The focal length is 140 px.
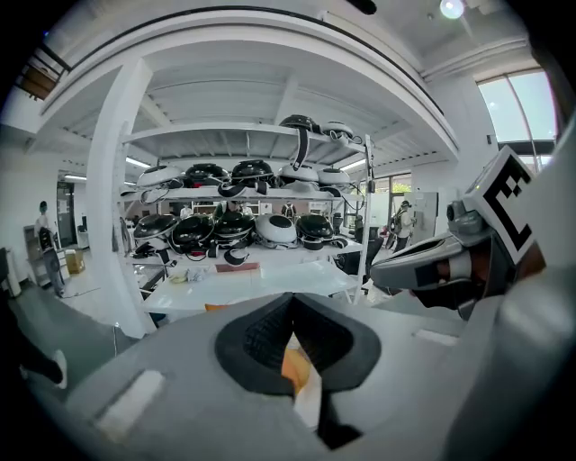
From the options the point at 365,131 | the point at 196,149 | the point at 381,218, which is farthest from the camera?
the point at 381,218

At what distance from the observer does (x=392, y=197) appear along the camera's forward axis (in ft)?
12.92

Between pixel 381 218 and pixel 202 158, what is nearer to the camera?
pixel 202 158

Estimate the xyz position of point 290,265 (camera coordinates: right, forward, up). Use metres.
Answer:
(0.005, 1.612, -0.445)

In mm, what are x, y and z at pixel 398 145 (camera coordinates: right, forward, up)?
(2473, 2328, 1901)

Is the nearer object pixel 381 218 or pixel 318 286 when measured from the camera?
pixel 318 286

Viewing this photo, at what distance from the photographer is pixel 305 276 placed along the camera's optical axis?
4.324 ft

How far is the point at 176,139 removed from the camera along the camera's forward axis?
0.69 meters

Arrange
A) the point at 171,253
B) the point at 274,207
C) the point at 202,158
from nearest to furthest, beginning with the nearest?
the point at 171,253, the point at 202,158, the point at 274,207

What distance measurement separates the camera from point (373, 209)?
4.43m

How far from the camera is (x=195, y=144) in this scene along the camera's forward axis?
0.86 m

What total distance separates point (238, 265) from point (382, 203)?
16.552 feet

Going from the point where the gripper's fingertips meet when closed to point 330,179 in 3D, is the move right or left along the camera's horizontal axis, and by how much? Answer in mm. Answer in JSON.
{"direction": "right", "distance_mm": 302}

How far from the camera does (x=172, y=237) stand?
76.5cm

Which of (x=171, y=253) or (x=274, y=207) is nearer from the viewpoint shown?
(x=171, y=253)

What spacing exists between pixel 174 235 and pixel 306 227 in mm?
1006

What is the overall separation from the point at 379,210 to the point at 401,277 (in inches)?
204.63

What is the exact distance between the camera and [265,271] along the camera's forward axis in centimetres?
145.3

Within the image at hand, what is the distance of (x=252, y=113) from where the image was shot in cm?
176.7

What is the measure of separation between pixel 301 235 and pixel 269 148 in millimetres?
811

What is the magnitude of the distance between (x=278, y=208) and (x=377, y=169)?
3907 mm

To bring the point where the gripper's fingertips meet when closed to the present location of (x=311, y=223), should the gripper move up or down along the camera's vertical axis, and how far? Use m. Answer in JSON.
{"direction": "up", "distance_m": 0.093}

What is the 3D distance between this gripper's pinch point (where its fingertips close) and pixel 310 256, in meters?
0.86

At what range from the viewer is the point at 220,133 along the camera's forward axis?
745 mm

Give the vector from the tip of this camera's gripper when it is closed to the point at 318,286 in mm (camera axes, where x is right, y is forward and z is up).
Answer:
(242, 1025, -463)

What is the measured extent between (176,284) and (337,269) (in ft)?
5.41

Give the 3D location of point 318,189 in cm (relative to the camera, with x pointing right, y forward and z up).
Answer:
(20.4, 94.9, 28.2)
